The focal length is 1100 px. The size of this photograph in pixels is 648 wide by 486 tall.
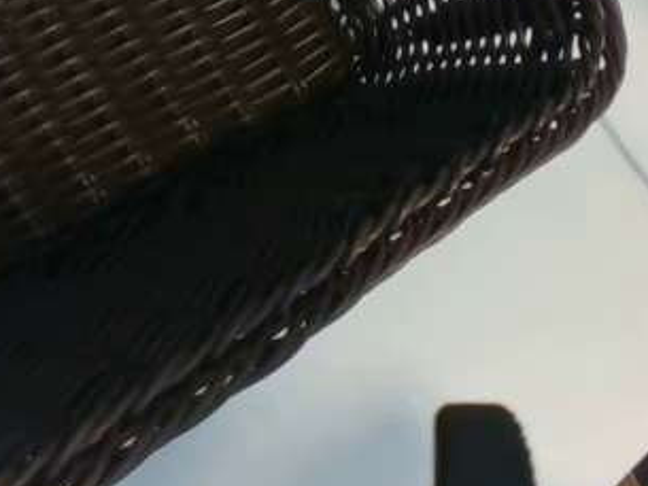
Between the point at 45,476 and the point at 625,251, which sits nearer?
the point at 45,476

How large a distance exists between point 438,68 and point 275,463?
14.1 centimetres

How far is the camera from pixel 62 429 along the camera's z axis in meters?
0.25

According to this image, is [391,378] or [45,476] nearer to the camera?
[45,476]

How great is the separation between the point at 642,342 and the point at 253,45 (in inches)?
7.96

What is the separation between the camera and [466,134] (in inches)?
13.03

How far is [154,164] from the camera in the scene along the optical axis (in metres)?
0.36

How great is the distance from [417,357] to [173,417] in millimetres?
156

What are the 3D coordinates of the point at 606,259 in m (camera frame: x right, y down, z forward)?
(0.114, 0.006, 0.454)

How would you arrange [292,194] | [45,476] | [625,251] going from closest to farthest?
1. [45,476]
2. [292,194]
3. [625,251]

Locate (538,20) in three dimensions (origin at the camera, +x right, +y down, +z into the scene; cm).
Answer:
(6.8, -7.1, 35.0)

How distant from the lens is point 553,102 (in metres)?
0.33

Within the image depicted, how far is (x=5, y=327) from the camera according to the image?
1.033ft

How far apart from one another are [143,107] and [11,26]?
0.162 feet

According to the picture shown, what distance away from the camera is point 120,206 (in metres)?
0.35

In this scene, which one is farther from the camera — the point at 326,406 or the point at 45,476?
the point at 326,406

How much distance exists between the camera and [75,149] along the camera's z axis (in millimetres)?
348

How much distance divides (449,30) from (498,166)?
0.07 m

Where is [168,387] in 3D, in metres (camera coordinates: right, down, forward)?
(-0.036, 0.033, 0.260)

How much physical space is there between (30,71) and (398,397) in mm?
167

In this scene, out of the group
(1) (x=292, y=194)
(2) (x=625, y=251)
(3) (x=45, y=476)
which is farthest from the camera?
(2) (x=625, y=251)

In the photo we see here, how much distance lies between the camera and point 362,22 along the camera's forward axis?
39.8cm

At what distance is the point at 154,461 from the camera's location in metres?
0.35
